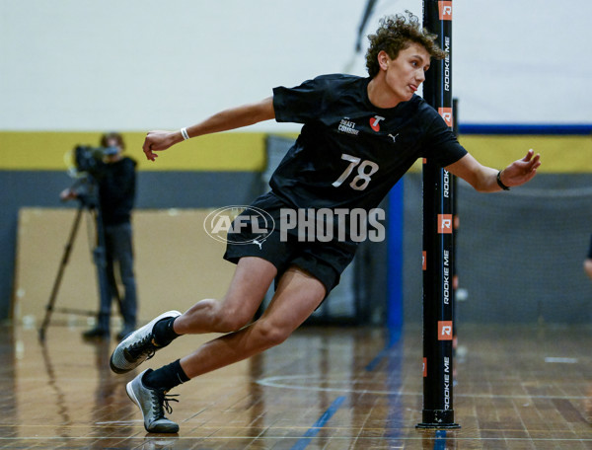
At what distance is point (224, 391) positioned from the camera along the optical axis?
10.1m

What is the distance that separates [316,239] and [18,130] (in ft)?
51.2

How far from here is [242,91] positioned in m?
21.7

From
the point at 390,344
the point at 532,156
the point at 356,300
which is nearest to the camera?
the point at 532,156

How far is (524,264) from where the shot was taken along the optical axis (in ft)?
70.5

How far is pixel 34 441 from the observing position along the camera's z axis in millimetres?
6984

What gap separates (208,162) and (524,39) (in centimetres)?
426

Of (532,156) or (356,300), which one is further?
(356,300)

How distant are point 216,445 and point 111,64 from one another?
15505 mm

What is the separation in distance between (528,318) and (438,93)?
551 inches

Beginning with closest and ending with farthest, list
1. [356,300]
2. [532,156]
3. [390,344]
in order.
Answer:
1. [532,156]
2. [390,344]
3. [356,300]

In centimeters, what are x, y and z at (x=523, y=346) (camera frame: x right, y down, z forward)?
(213, 114, 1627)

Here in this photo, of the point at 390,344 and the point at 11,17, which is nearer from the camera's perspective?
the point at 390,344

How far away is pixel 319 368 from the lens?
1252 cm

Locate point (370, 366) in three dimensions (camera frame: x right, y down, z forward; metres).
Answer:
(0.55, 1.04, 12.73)

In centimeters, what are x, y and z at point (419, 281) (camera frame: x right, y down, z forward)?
(154, 70, 2155)

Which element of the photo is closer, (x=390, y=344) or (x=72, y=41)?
(x=390, y=344)

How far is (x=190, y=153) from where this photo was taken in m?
22.1

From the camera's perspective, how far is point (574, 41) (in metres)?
20.9

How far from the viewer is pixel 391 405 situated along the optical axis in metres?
8.98

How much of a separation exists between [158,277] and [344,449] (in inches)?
580

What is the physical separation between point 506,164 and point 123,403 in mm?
12902

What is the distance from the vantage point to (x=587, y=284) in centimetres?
2128
